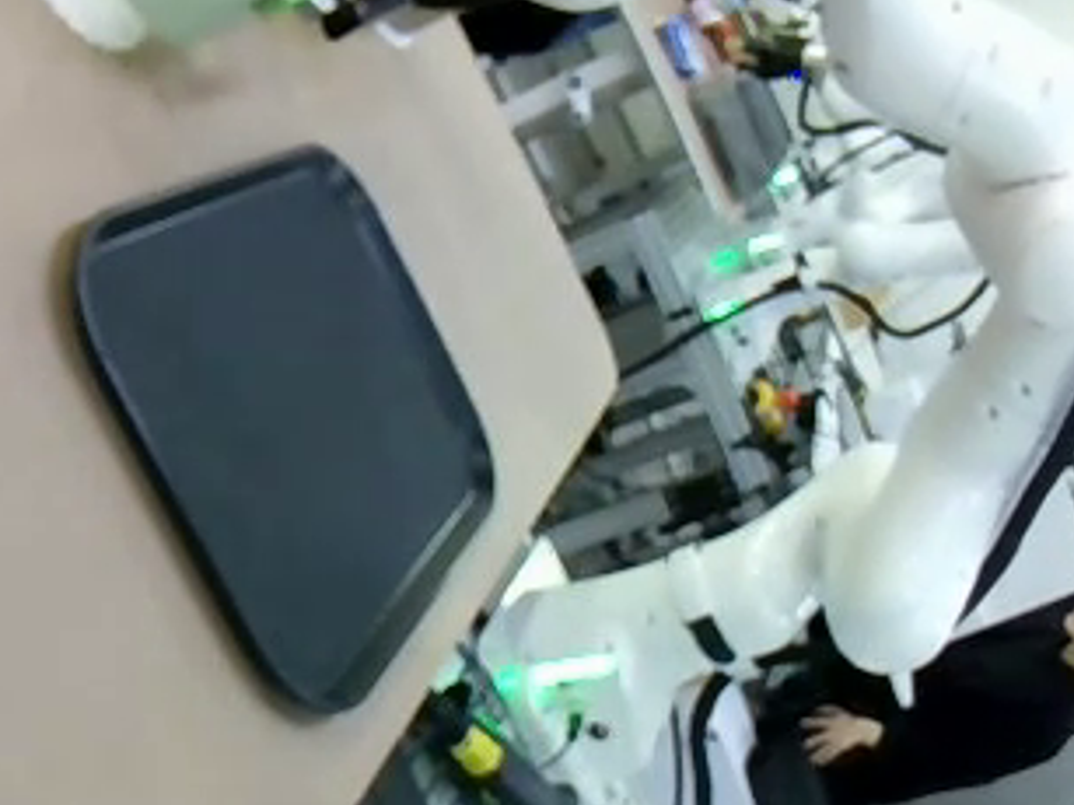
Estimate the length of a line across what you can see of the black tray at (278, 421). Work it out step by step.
Real span ~ 26.6 cm
Edge pixels: (185, 191), (408, 639)
Span in pixels = sqrt((408 - 185)**2 + (639 - 191)**2) = 500 px
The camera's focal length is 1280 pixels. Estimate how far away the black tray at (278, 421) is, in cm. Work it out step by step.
Distance = focal length * real span / span in pixels = 1280 * 26.6 / 500 = 68.1 cm
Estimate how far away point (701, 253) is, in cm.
271.8
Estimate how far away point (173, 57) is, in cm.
68.1
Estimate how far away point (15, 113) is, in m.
0.54
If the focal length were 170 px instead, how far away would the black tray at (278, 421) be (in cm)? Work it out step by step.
Distance = focal length * real span / span in pixels = 170 * 26.6 / 500 = 9.0 cm
